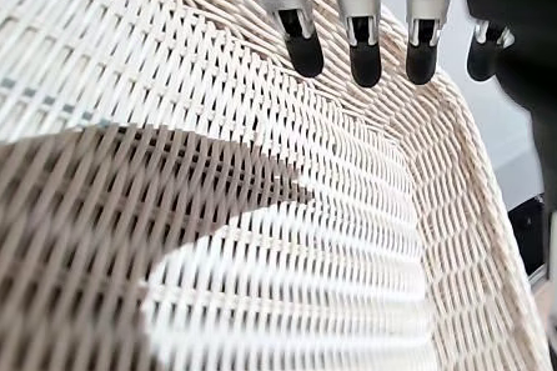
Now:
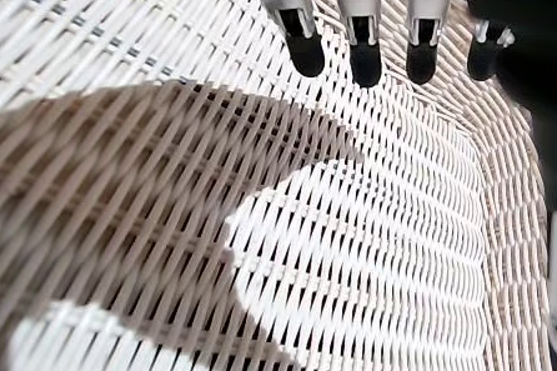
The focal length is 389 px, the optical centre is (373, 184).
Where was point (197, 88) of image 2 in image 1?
[124, 130]
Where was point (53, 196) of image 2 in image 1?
out of view
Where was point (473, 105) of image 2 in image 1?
[399, 114]
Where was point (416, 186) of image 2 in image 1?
[356, 198]
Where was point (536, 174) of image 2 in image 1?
[458, 172]
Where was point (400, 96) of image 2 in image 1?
[331, 114]
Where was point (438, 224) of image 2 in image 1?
[378, 228]
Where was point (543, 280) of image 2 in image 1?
[476, 265]
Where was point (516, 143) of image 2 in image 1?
[439, 144]
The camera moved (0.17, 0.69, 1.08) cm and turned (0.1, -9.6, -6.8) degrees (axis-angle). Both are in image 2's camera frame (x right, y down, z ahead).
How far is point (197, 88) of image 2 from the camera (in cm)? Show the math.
Match in image 1: (124, 130)
Lens distortion: small
Corrected for the turn = (124, 130) rotated by (-0.1, 9.6, 6.8) degrees = (215, 112)
Parallax in y = 112 - 88 = 24 px
Pixels from centre = 112 - 184 = -72 px
Depth = (focal length × move down - pixels from centre × move ahead) / parallax = (389 × 0.69 - (-72) × 1.08) / 24 = (268.41 - (-77.76)) / 24 = 346.17 / 24 = 14.4 cm
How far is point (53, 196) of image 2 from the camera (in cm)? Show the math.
Match in image 1: out of view, so can't triangulate
Depth ≈ 10.3 cm
